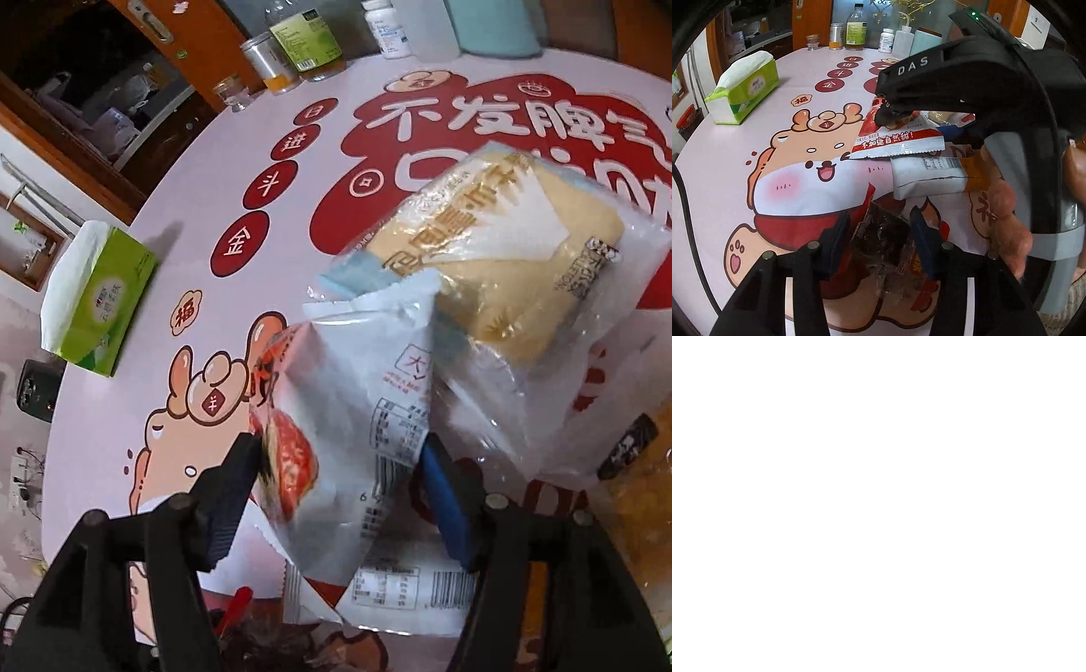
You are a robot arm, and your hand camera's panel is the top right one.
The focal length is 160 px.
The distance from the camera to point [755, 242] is four inches.
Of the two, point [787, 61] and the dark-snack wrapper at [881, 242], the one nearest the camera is the dark-snack wrapper at [881, 242].
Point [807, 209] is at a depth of five inches.
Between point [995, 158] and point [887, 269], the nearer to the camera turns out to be point [995, 158].
